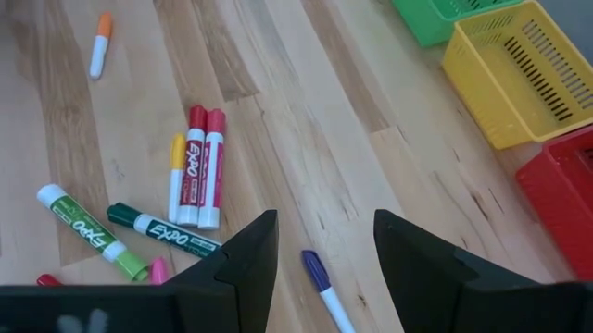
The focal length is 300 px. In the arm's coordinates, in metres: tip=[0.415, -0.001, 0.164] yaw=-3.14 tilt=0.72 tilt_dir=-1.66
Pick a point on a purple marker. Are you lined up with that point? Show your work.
Purple marker: at (311, 262)
Spot straight below the gripper: (292, 256)
Offset right in the image ≈ 0.017 m
Offset up in the image ≈ -0.006 m
Image right, in the arm's axes = (cos(yaw), sin(yaw)) = (cos(-3.14), sin(-3.14)) = (-1.000, -0.002)
Image up, in the arm's axes = (-sin(yaw), cos(yaw)) = (0.002, -1.000)
Move = offset right · image right + offset up · image up = 0.017 · (-1.000, -0.002) + (-0.006) · (0.002, -1.000) = (-0.017, 0.006) m
Target = tip + move = (0.415, -0.001) + (-0.017, 0.006) = (0.398, 0.005) m
Distance to move = √((-0.017)² + 0.006²) = 0.018 m
Lined up (within 0.02 m)? 0.018 < 0.02, so yes
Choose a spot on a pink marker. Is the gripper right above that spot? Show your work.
Pink marker: at (210, 184)
Spot straight below the gripper: (292, 256)
Offset right in the image ≈ -0.077 m
Offset up in the image ≈ 0.061 m
Image right, in the arm's axes = (cos(yaw), sin(yaw)) = (cos(-3.14), sin(-3.14)) = (-1.000, -0.002)
Image up, in the arm's axes = (-sin(yaw), cos(yaw)) = (0.002, -1.000)
Move = offset right · image right + offset up · image up = -0.077 · (-1.000, -0.002) + 0.061 · (0.002, -1.000) = (0.077, -0.061) m
Target = tip + move = (0.415, -0.001) + (0.077, -0.061) = (0.492, -0.062) m
Distance to move = √(0.077² + (-0.061)²) = 0.098 m
Lined up (within 0.02 m)? 0.098 ≥ 0.02, so no
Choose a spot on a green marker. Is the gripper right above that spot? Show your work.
Green marker: at (54, 198)
Spot straight below the gripper: (292, 256)
Offset right in the image ≈ -0.211 m
Offset up in the image ≈ 0.043 m
Image right, in the arm's axes = (cos(yaw), sin(yaw)) = (cos(-3.14), sin(-3.14)) = (-1.000, -0.002)
Image up, in the arm's axes = (-sin(yaw), cos(yaw)) = (0.002, -1.000)
Move = offset right · image right + offset up · image up = -0.211 · (-1.000, -0.002) + 0.043 · (0.002, -1.000) = (0.211, -0.043) m
Target = tip + move = (0.415, -0.001) + (0.211, -0.043) = (0.626, -0.044) m
Distance to move = √(0.211² + (-0.043)²) = 0.215 m
Lined up (within 0.02 m)? 0.215 ≥ 0.02, so no
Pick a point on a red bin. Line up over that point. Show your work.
Red bin: at (554, 178)
Spot straight below the gripper: (292, 256)
Offset right in the image ≈ 0.236 m
Offset up in the image ≈ 0.067 m
Image right, in the arm's axes = (cos(yaw), sin(yaw)) = (cos(-3.14), sin(-3.14)) = (-1.000, -0.002)
Image up, in the arm's axes = (-sin(yaw), cos(yaw)) = (0.002, -1.000)
Move = offset right · image right + offset up · image up = 0.236 · (-1.000, -0.002) + 0.067 · (0.002, -1.000) = (-0.236, -0.067) m
Target = tip + move = (0.415, -0.001) + (-0.236, -0.067) = (0.179, -0.068) m
Distance to move = √((-0.236)² + (-0.067)²) = 0.245 m
Lined up to begin with (within 0.02 m)? 0.245 ≥ 0.02, so no
